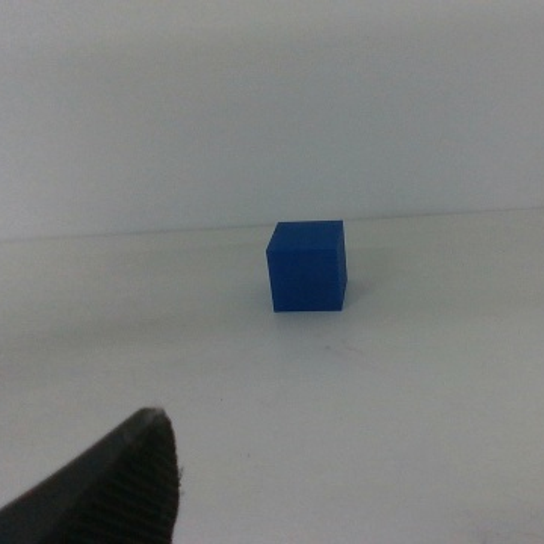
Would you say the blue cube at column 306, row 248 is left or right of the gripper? Left.
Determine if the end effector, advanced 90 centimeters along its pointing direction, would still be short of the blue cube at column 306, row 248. No.
